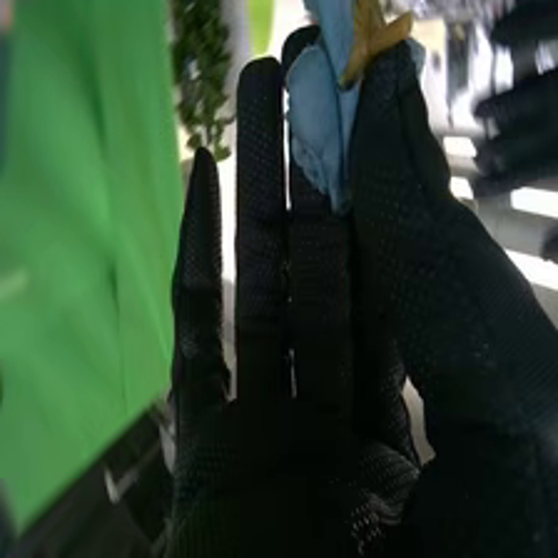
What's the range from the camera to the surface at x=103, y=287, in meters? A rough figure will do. Estimated at 1.20 m.
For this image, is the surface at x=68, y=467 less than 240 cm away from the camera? Yes
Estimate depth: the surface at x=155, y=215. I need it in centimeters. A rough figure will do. Roughly 132 cm from the viewpoint.
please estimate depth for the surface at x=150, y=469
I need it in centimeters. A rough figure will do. Depth: 235 cm.
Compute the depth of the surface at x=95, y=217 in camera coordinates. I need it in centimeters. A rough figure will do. Estimated at 113 cm.
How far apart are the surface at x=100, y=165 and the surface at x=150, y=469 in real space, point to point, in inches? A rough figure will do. roughly 69 in
